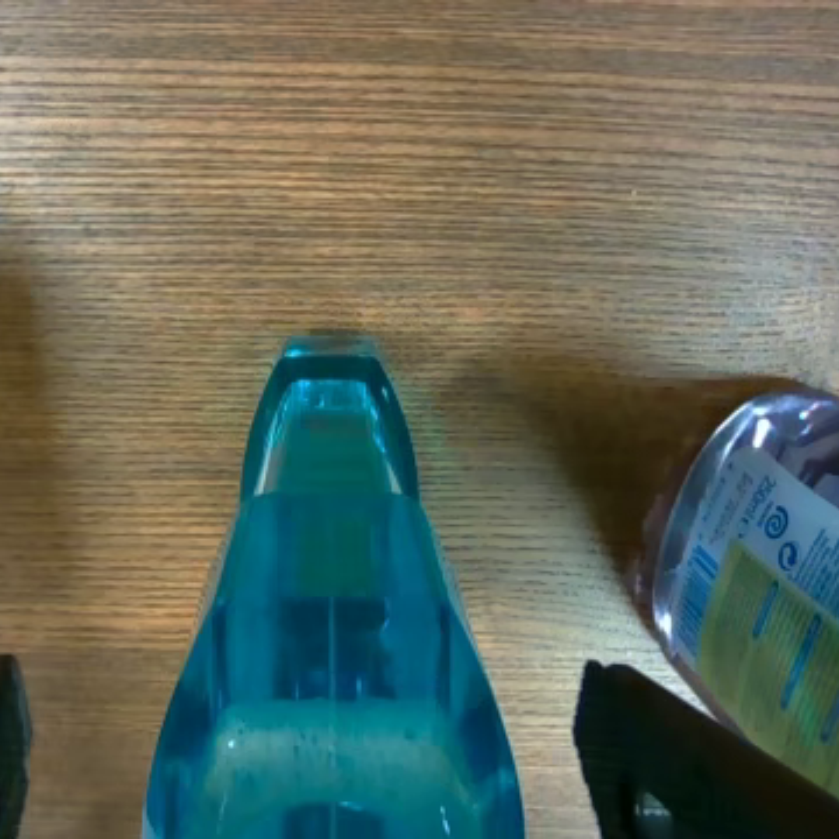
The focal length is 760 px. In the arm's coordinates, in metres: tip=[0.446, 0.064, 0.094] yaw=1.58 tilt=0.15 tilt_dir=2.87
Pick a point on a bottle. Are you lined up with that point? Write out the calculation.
Bottle: at (332, 737)
Going straight down, the gripper lands at: (307, 437)
Error right in the picture ≈ 0.000 m
Error up in the picture ≈ 0.019 m, after correcting for the viewing angle (in raw pixels, the point is below the landing spot)
Picture right, in the arm's axes = (cos(yaw), sin(yaw)) = (cos(1.58), sin(1.58)) = (-0.009, 1.000)
Picture up, in the arm's axes = (-sin(yaw), cos(yaw)) = (-1.000, -0.009)
Move = error right × picture right + error up × picture up = 0.000 × (-0.009, 1.000) + 0.019 × (-1.000, -0.009) = (-0.019, 0.000) m
Goal = tip + move = (0.446, 0.064) + (-0.019, 0.000) = (0.427, 0.064) m
Distance to move = √((-0.019)² + 0.000²) = 0.019 m
Lined up (within 0.02 m)? 0.019 < 0.02, so yes
